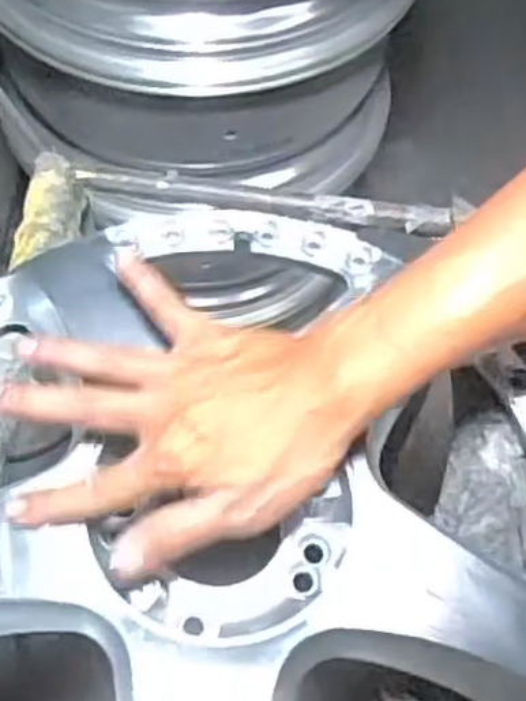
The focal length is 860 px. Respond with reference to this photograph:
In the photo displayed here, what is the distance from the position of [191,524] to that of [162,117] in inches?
21.75

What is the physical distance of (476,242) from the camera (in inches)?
15.74

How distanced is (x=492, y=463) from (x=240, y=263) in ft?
0.695

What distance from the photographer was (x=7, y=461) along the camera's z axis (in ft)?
1.728

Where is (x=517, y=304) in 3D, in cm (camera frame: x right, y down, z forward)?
(11.4, -2.0, 39.4)

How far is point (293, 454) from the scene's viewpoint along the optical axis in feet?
1.339

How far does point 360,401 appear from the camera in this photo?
1.336 ft

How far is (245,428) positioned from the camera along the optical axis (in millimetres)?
409

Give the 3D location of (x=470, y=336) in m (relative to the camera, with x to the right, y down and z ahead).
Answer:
(0.094, -0.006, 0.399)

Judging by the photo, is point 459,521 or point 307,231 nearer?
point 459,521

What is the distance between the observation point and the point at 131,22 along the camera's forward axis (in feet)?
2.513

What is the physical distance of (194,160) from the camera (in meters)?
0.909

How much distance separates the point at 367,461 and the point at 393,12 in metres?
0.539

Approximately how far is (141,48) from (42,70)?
0.134m

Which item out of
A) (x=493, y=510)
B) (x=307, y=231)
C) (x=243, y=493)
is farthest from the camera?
(x=307, y=231)

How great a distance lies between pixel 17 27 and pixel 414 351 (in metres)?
0.613

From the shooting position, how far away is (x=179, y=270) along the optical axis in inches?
23.53

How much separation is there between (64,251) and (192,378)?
19.3 centimetres

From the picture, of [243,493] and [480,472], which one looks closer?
[243,493]

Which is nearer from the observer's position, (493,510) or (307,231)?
(493,510)

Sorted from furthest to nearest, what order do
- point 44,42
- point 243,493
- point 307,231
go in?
point 44,42
point 307,231
point 243,493

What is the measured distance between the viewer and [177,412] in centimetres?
42.9

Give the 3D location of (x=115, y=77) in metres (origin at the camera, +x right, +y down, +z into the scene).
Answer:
(-0.139, -0.256, 0.801)
